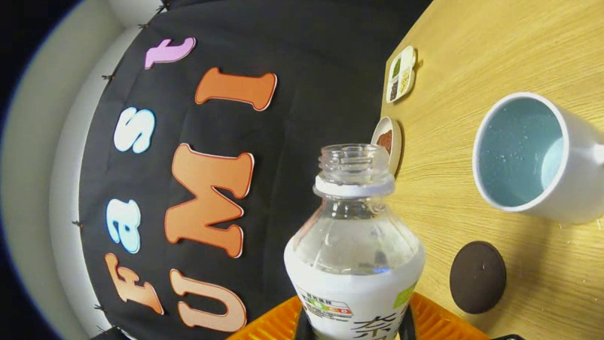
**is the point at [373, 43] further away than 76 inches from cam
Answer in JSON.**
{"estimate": false}

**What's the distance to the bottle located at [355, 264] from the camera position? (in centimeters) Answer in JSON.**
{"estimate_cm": 8.1}

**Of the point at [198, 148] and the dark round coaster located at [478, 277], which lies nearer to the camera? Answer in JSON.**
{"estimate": "dark round coaster located at [478, 277]"}

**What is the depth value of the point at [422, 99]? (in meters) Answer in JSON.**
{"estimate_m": 0.501}

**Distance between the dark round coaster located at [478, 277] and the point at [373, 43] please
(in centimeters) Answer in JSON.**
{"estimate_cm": 98.1}

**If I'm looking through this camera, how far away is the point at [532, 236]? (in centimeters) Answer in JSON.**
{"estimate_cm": 16.4}

